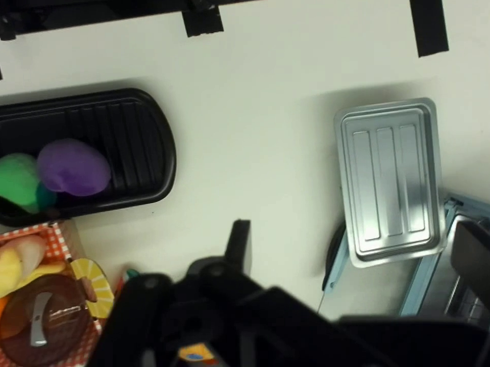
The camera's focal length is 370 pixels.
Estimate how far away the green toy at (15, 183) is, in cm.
42.8
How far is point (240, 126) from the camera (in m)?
0.535
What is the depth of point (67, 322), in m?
0.473
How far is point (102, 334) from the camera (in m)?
0.089
